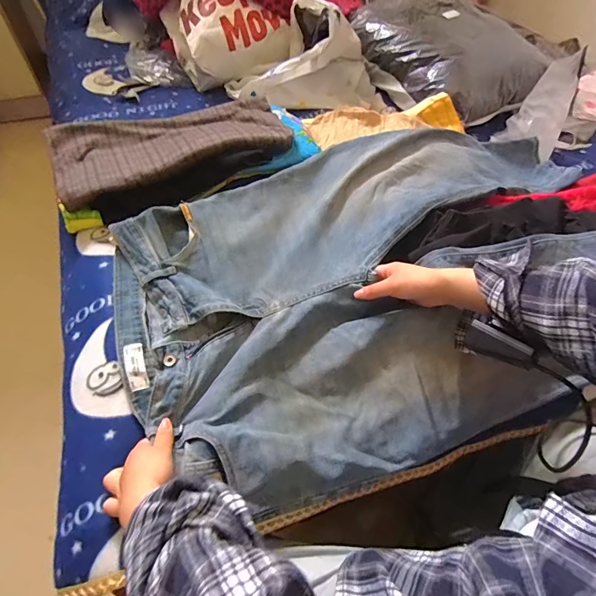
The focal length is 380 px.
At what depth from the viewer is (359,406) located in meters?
0.513

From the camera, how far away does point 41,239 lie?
1.452 metres

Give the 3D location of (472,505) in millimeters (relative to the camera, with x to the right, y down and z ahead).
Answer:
(347, 412, 758)

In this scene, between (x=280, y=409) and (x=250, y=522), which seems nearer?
(x=250, y=522)

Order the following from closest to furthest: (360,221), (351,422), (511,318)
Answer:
(511,318)
(351,422)
(360,221)

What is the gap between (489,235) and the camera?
0.572m

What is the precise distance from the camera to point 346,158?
2.233ft

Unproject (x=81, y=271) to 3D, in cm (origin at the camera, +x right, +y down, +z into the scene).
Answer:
(-34.1, -4.1, 60.2)

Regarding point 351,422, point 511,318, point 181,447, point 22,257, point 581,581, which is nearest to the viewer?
point 581,581

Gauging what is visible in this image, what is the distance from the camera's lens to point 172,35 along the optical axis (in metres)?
0.970

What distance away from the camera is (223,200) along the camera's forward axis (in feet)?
2.111

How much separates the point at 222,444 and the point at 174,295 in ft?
0.755

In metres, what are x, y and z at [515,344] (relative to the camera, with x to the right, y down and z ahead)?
(0.224, 0.048, 0.395)

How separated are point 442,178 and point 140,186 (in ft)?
1.718

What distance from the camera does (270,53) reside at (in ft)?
3.032

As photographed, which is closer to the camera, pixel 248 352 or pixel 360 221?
pixel 248 352

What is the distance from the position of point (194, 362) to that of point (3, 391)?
1.034 meters

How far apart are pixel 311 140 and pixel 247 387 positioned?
1.603 feet

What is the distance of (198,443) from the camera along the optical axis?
450mm

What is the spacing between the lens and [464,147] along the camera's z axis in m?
0.772

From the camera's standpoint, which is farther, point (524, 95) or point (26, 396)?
point (26, 396)

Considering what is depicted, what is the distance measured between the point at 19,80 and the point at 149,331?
4.906 ft

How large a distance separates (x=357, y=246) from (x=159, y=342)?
31.7 cm
